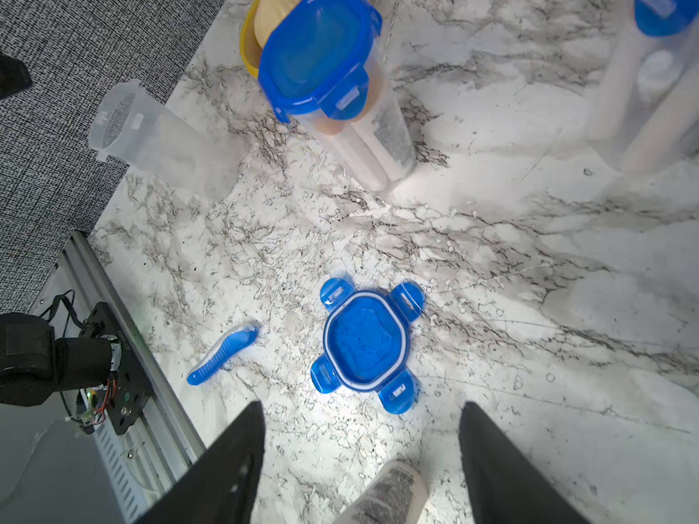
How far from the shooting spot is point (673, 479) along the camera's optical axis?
0.17 metres

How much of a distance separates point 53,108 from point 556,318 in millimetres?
789

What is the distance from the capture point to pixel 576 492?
19.4 cm

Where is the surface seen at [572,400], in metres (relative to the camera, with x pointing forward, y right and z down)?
(0.205, 0.160, 0.092)

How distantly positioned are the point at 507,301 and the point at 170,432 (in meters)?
0.41

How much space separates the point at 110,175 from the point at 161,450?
52.3 cm

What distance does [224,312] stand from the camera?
0.38m

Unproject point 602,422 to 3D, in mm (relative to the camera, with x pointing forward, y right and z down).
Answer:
(195, 174, 103)

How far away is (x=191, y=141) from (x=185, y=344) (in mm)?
241

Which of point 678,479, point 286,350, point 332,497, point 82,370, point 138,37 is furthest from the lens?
point 138,37

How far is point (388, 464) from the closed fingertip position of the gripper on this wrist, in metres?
0.18

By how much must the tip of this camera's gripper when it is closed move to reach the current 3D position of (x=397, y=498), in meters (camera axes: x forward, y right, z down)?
(0.098, 0.027, 0.096)

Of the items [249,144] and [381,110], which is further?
[249,144]

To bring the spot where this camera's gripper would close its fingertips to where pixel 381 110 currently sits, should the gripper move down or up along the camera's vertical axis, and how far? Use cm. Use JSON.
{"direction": "up", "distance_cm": 15.4}

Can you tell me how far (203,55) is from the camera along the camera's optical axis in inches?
21.64

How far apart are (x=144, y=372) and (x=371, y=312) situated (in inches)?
13.24

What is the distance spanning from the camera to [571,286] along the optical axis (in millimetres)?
219

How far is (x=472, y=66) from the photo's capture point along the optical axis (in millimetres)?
298

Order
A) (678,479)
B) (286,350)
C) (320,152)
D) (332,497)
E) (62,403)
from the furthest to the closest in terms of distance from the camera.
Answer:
(62,403) > (320,152) > (286,350) > (332,497) > (678,479)

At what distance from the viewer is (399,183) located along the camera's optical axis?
30.5 centimetres

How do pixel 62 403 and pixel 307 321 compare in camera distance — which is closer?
pixel 307 321

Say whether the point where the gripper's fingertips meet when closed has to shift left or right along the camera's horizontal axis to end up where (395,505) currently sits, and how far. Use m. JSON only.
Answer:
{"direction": "right", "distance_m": 0.024}

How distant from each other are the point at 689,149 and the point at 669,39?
0.12 m

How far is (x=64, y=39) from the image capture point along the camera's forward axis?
49.5 centimetres

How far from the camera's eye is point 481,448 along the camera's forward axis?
0.256 feet

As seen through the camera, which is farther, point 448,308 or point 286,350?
point 286,350

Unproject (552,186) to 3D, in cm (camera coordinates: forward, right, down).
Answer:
(23.9, 17.3, -6.0)
